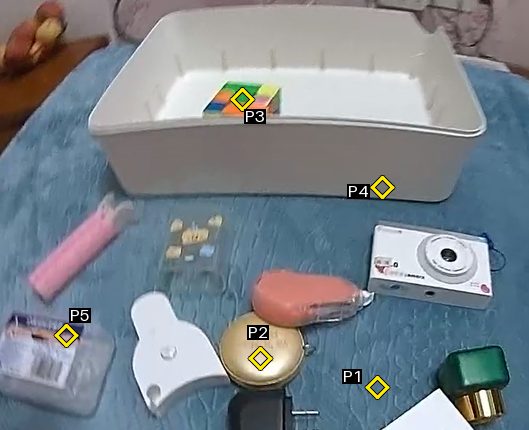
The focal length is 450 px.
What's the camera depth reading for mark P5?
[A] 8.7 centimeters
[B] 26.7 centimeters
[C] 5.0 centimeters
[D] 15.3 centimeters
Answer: B
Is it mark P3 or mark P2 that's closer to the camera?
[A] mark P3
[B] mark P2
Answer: B
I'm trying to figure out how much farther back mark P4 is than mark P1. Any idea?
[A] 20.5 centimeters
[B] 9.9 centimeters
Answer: B
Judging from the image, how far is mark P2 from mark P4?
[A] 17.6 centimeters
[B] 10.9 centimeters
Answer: A
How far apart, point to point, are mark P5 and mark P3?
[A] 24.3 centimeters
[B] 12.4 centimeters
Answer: A
